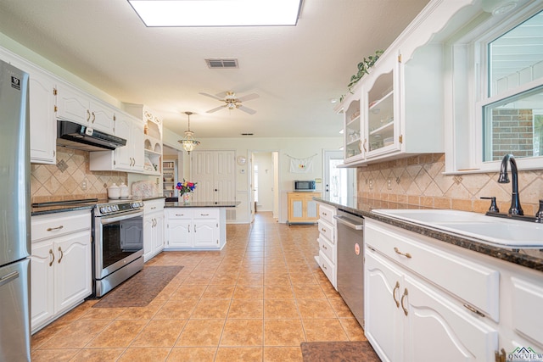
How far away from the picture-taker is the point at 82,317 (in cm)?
193

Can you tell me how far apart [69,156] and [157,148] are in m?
1.59

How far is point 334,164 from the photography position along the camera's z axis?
663 centimetres

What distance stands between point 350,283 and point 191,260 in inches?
92.5

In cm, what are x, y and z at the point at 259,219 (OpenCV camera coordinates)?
(-40, 124, 747)

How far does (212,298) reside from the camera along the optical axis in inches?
87.4

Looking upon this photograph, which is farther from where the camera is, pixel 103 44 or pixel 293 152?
pixel 293 152

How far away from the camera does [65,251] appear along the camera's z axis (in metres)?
1.93

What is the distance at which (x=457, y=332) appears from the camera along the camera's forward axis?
2.61 ft

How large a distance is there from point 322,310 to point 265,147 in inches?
199

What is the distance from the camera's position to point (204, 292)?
234 cm

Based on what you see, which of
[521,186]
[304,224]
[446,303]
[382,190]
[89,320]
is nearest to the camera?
[446,303]

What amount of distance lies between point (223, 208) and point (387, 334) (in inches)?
123

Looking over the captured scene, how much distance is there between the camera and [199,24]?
6.03 ft

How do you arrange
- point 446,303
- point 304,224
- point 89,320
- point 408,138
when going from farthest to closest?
point 304,224
point 89,320
point 408,138
point 446,303

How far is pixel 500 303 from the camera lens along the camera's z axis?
2.15ft

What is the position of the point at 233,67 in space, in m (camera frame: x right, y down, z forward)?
(-0.42, -1.27, 2.57)

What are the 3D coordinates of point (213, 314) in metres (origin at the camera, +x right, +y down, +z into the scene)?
(-0.49, 1.13, 1.94)

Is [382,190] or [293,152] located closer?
[382,190]

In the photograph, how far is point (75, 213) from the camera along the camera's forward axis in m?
2.04

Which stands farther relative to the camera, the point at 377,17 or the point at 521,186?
the point at 377,17

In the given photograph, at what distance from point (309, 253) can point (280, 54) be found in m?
2.83

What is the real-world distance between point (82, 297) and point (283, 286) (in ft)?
6.26
